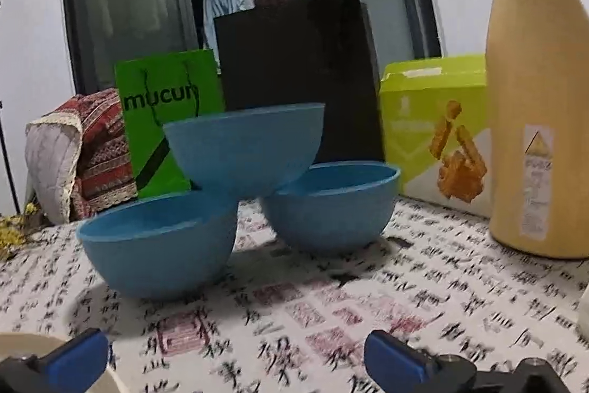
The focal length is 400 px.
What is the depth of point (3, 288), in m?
0.433
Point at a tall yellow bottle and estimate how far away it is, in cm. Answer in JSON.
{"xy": [547, 65], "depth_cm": 22.8}
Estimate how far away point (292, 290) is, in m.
0.321
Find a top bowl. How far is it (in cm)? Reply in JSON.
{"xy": [240, 154], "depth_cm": 30.6}
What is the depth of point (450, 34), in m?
2.198
